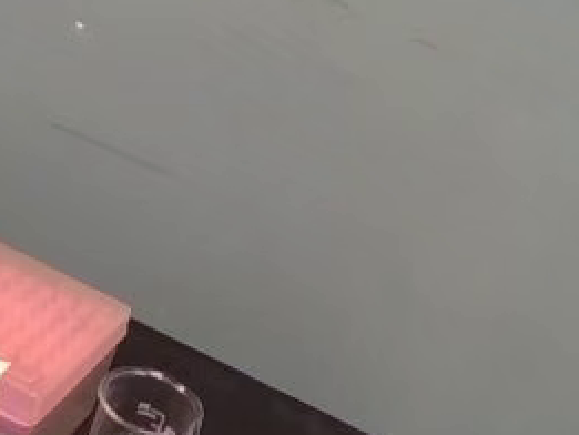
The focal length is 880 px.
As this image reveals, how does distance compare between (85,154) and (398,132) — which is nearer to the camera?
(398,132)

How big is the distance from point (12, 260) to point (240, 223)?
1.243 feet

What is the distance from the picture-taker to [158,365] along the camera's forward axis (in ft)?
1.367

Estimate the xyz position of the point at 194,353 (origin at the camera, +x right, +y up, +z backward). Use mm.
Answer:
(-48, -69, -436)

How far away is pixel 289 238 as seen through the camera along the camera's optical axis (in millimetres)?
712

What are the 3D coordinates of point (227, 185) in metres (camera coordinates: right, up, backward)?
(-0.051, 0.026, -0.711)

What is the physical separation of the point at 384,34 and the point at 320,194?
0.430 ft

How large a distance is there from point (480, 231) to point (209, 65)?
0.243 metres

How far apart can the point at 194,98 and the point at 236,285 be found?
6.27 inches

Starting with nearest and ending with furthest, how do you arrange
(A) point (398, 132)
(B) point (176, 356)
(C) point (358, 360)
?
(B) point (176, 356), (A) point (398, 132), (C) point (358, 360)

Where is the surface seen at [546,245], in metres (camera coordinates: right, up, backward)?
(0.189, -0.021, -0.670)

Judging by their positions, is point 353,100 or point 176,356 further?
point 353,100

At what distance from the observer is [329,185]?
0.693 m

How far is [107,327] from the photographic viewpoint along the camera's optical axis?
0.333 m

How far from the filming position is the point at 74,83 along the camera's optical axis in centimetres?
71.4

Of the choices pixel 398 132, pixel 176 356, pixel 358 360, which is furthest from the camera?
pixel 358 360

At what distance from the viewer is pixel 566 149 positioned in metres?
0.648

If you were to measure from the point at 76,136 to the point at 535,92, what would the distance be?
36.3 centimetres

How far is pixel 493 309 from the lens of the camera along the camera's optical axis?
2.273 feet

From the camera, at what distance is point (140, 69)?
0.698 metres

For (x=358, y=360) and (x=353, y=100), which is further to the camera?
(x=358, y=360)

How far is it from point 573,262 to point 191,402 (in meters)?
0.431

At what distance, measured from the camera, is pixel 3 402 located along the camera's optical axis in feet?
0.912
